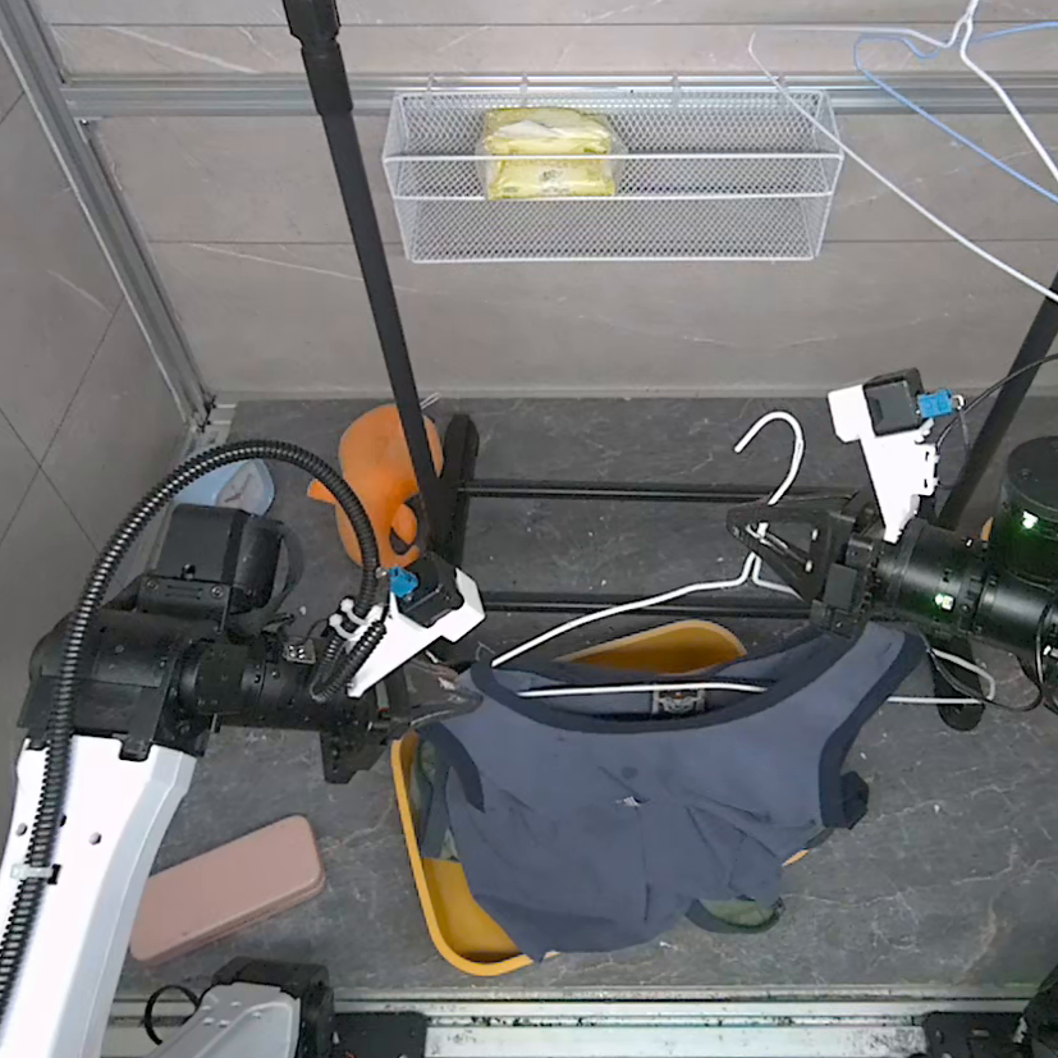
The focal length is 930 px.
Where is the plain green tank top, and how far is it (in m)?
(741, 911), 0.765 m
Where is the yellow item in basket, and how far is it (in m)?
(532, 154), 0.887 m
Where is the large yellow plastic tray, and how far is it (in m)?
(468, 933), 0.815 m
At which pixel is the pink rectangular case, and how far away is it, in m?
(184, 902), 0.844 m
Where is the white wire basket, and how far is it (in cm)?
(523, 174), 87.9 cm
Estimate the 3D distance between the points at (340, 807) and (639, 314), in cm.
66.6
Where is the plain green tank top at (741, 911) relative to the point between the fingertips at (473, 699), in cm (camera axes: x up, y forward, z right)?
-20.4, 12.4, 20.3
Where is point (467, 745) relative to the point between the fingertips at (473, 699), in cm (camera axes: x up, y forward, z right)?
-3.8, 2.2, -0.7
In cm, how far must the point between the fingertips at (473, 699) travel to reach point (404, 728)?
9.3
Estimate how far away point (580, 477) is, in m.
1.155
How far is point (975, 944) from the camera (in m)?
0.815
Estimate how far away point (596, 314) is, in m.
1.177
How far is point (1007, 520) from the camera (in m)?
0.465
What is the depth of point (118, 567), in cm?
44.2
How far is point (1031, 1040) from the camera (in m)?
0.670
